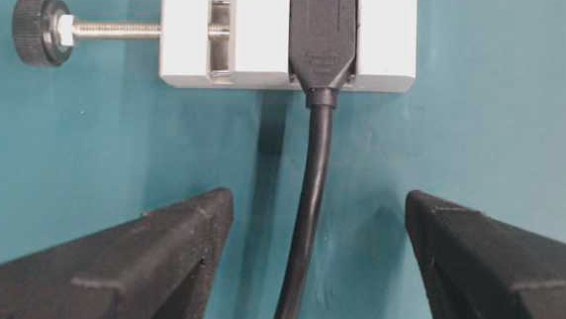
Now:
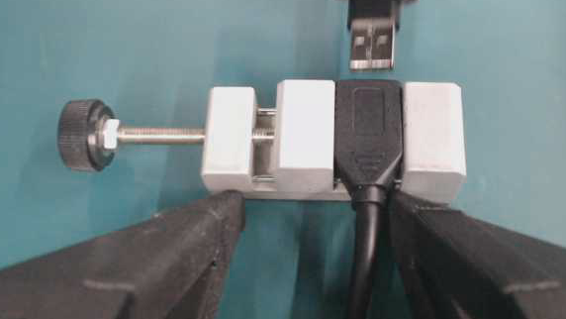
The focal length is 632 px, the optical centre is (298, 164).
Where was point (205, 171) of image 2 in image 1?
[164, 72]
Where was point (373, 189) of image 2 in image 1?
[326, 92]
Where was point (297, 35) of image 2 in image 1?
out of view
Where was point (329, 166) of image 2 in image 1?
[283, 70]
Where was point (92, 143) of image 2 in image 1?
[48, 40]
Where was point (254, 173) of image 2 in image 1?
[213, 68]
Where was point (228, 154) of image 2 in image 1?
[185, 54]
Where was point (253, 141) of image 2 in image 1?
[210, 37]
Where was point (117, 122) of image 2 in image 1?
[71, 17]
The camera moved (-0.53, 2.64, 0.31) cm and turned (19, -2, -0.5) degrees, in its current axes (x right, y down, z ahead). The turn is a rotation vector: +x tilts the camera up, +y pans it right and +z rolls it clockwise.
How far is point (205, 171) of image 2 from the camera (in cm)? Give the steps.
Same point in image 1: (164, 72)
Lens distortion: small
Corrected for the turn = (164, 72) rotated by (-19, 2, 0.5) degrees = (186, 282)
Disparity in y = 282 − 171 = 111 px
Pixels from centre = 282 − 164 = 118 px
Depth = (focal length × move down − pixels from centre × move ahead) / disparity = (632 × 2.64 − 118 × 0.31) / 111 = (1668.48 − 36.58) / 111 = 1631.9 / 111 = 14.7 cm
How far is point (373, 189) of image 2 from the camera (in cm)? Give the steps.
Same point in image 1: (326, 92)
Lens distortion: small
Corrected for the turn = (326, 92) rotated by (-19, 2, 0.5) degrees = (349, 305)
Disparity in y = 305 − 189 = 116 px
Pixels from centre = 305 − 164 = 141 px
Depth = (focal length × move down − pixels from centre × move ahead) / disparity = (632 × 2.64 − 141 × 0.31) / 116 = (1668.48 − 43.71) / 116 = 1624.77 / 116 = 14.0 cm
